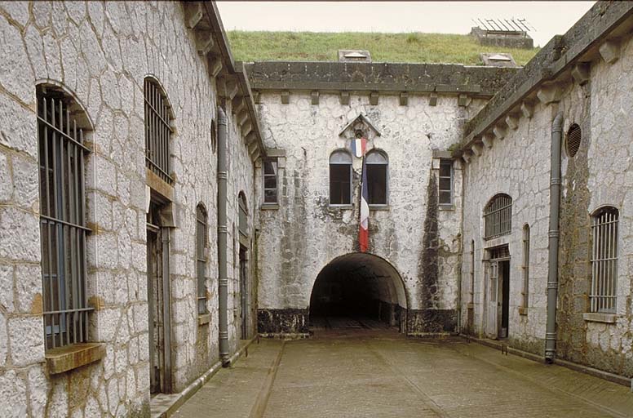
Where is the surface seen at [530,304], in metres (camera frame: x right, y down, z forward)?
(4.14, 1.84, 8.80)

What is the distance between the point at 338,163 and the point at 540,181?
18.4 ft

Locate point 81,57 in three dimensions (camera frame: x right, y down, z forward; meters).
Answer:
(-1.63, -1.05, 3.17)

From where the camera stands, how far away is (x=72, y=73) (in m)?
3.03

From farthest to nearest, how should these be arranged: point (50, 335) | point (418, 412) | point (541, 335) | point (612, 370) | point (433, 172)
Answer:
point (433, 172)
point (541, 335)
point (612, 370)
point (418, 412)
point (50, 335)

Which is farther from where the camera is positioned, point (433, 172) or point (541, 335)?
point (433, 172)

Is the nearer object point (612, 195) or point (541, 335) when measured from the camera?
point (612, 195)

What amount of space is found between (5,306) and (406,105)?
11758mm

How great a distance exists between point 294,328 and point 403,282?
331 cm

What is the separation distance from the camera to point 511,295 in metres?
9.80

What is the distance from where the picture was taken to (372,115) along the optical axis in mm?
12766

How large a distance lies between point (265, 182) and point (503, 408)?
8.76 m

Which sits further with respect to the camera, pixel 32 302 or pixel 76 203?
pixel 76 203

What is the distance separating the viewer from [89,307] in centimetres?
338

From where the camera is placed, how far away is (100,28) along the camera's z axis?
3.46 metres

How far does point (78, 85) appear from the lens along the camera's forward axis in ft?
10.3

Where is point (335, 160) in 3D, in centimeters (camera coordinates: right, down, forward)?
(54, -137, 1287)

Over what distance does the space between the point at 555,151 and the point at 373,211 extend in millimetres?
5463

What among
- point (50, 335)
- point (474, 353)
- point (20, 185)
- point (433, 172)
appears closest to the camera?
point (20, 185)

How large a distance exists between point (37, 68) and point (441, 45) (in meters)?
17.6

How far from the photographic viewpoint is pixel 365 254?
12.9 metres

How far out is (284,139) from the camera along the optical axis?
12703 millimetres

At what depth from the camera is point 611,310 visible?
21.9 feet
